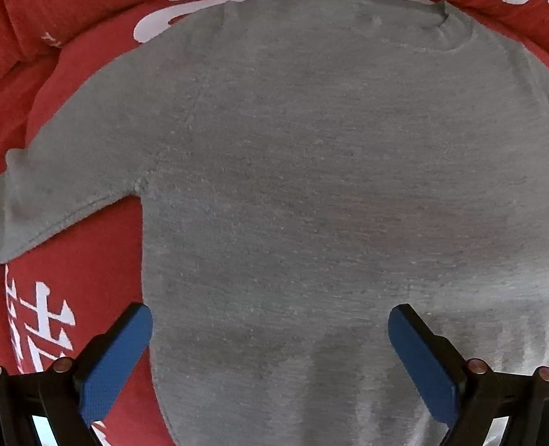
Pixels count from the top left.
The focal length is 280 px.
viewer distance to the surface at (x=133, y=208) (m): 0.179
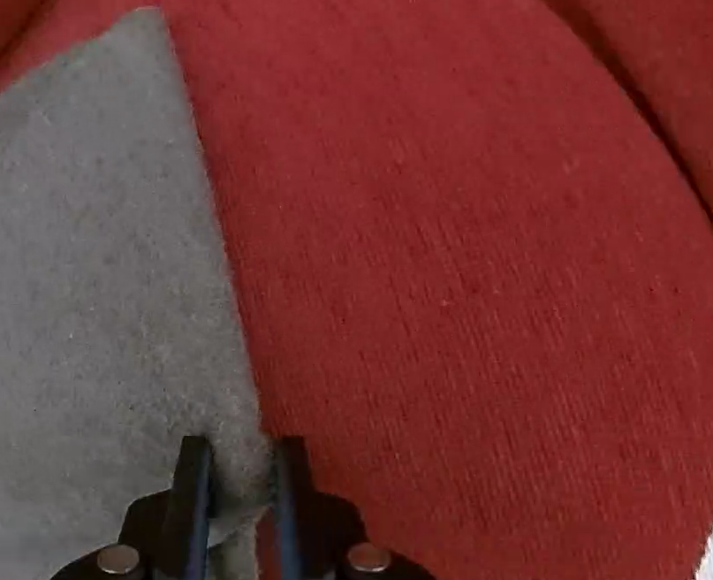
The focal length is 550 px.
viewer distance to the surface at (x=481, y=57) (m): 0.125
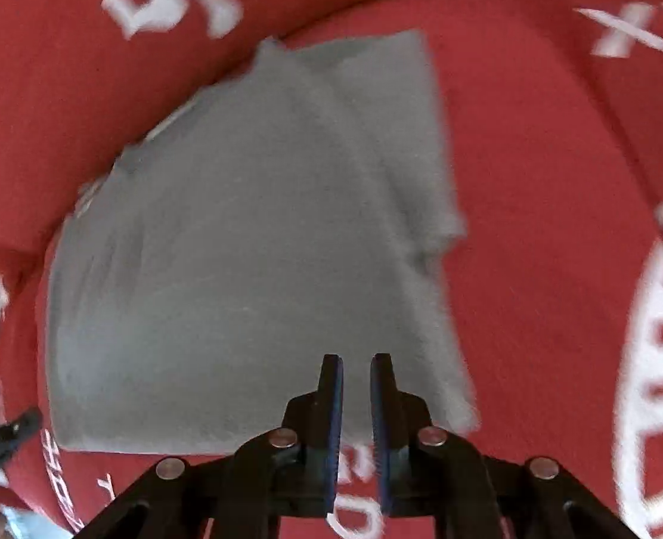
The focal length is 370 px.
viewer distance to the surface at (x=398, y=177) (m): 0.180
